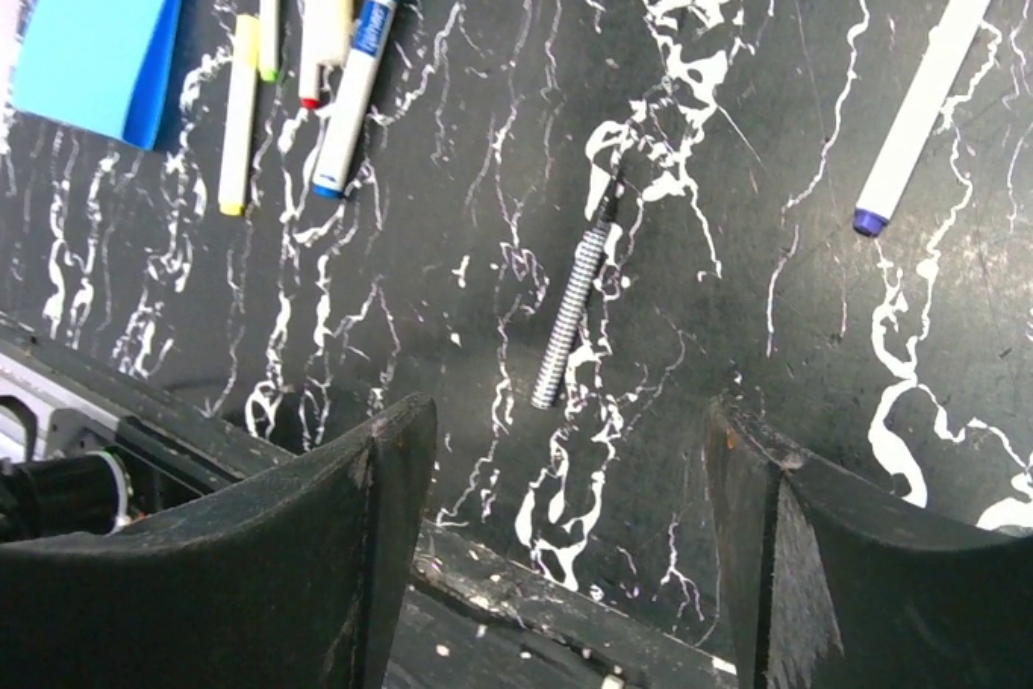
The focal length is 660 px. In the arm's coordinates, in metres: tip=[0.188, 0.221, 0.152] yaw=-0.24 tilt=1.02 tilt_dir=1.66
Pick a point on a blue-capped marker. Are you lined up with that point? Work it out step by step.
Blue-capped marker: at (954, 31)
Going straight down, the gripper lands at: (735, 393)
Error right in the image ≈ 0.087 m
Error up in the image ≈ 0.132 m
Image right, in the arm's axes = (cos(yaw), sin(yaw)) = (cos(-0.24), sin(-0.24)) = (0.971, -0.238)
Image up, in the arm's axes = (-sin(yaw), cos(yaw)) = (0.238, 0.971)
Move = error right × image right + error up × image up = 0.087 × (0.971, -0.238) + 0.132 × (0.238, 0.971) = (0.116, 0.107) m
Target = tip + move = (0.188, 0.221) + (0.116, 0.107) = (0.304, 0.328) m
Distance to move = √(0.116² + 0.107²) = 0.158 m
Lined up (within 0.02 m)? 0.158 ≥ 0.02, so no
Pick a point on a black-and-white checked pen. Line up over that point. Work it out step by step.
Black-and-white checked pen: at (588, 256)
Going straight down, the gripper lands at: (735, 393)
Error right in the image ≈ -0.063 m
Error up in the image ≈ 0.062 m
Image right, in the arm's axes = (cos(yaw), sin(yaw)) = (cos(-0.24), sin(-0.24)) = (0.971, -0.238)
Image up, in the arm's axes = (-sin(yaw), cos(yaw)) = (0.238, 0.971)
Move = error right × image right + error up × image up = -0.063 × (0.971, -0.238) + 0.062 × (0.238, 0.971) = (-0.046, 0.075) m
Target = tip + move = (0.188, 0.221) + (-0.046, 0.075) = (0.142, 0.296) m
Distance to move = √((-0.046)² + 0.075²) = 0.088 m
Lined up already (within 0.02 m)? 0.088 ≥ 0.02, so no
